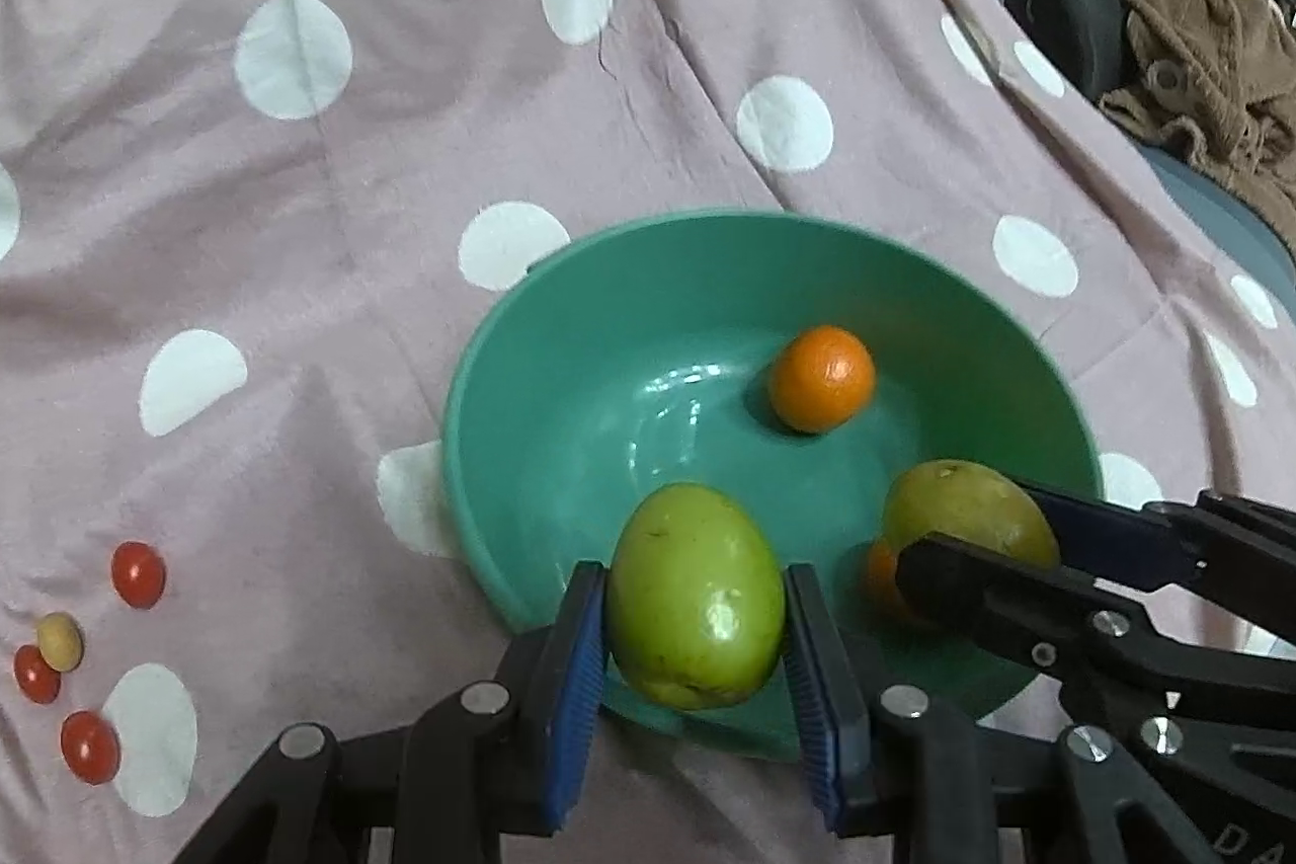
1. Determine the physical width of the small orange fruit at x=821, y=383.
Around 0.046m, I'd say.
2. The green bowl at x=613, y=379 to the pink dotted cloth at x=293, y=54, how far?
Approximately 0.242m.
